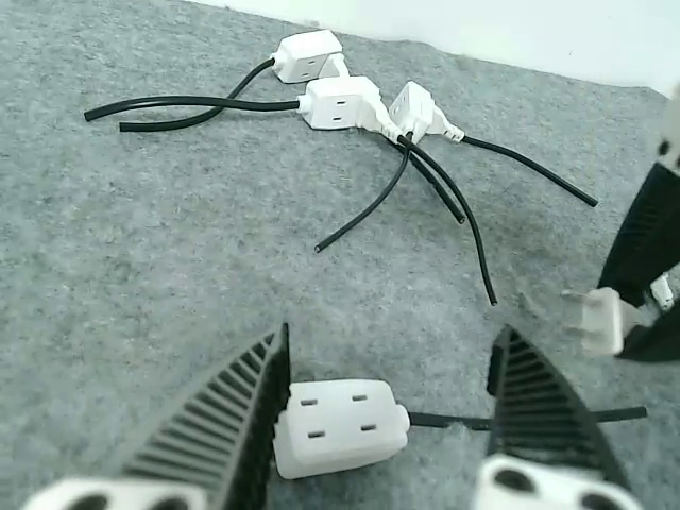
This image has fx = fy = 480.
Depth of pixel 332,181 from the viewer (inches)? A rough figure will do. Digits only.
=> 12
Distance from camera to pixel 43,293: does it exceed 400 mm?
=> no
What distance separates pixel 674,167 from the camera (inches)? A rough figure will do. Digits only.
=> 6
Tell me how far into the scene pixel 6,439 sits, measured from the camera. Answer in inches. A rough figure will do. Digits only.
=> 6
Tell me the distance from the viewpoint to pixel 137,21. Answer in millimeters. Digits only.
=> 331
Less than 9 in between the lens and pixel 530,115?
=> no
